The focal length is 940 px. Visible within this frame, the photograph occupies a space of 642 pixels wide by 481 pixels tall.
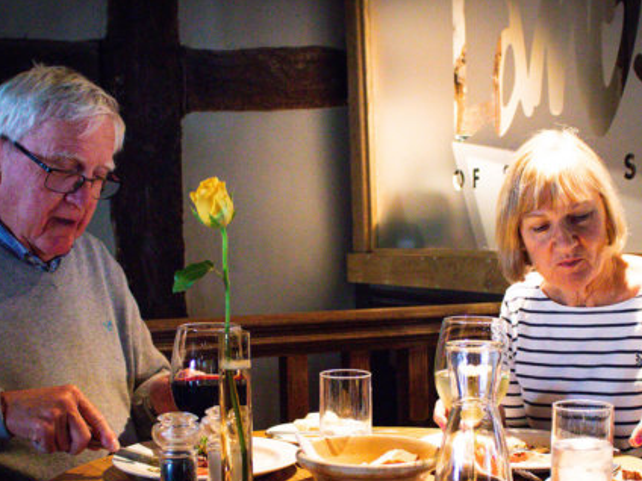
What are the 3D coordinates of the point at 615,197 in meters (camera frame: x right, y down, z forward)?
(0.61, -0.09, 1.95)

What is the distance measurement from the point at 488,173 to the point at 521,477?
2278 millimetres

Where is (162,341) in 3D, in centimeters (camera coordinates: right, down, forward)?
(-43, 28, 260)

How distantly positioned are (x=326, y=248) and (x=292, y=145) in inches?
19.7

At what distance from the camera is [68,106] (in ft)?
6.18

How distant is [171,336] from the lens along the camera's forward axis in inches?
103

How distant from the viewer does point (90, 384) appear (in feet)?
6.35

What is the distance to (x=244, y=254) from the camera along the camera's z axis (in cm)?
434

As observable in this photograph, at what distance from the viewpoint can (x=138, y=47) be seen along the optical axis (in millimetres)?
4060

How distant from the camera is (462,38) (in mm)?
3728

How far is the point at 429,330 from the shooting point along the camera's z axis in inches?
111

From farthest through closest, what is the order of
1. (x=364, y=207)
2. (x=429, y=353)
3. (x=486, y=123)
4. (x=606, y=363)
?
(x=364, y=207), (x=486, y=123), (x=429, y=353), (x=606, y=363)

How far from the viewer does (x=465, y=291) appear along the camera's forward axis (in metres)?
3.57

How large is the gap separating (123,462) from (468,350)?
60 centimetres

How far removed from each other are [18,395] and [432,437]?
665 mm

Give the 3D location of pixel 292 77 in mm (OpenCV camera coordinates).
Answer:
(-124, -736, 4349)

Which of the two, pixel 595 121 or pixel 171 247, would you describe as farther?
pixel 171 247

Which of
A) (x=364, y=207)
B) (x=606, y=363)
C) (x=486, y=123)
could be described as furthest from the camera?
(x=364, y=207)

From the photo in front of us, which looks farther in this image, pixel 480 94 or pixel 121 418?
pixel 480 94

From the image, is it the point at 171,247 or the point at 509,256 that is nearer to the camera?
the point at 509,256

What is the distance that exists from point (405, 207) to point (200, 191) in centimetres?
312

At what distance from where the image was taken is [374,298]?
14.1 feet

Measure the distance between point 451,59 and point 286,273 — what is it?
4.11ft
